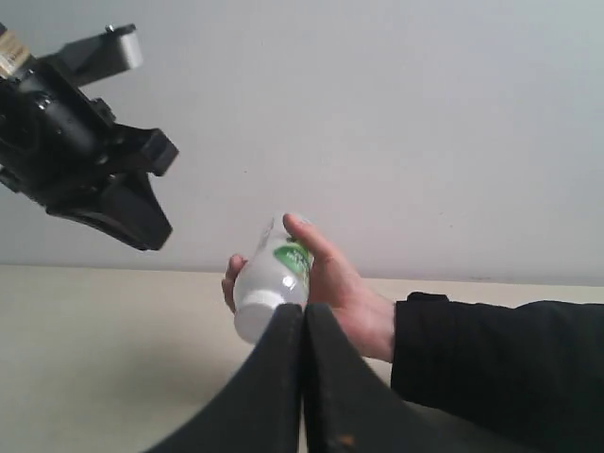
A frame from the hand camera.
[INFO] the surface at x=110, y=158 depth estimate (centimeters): 30.4
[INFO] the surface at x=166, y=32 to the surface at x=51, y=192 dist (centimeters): 41.4
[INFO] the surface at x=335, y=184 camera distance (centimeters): 69.2
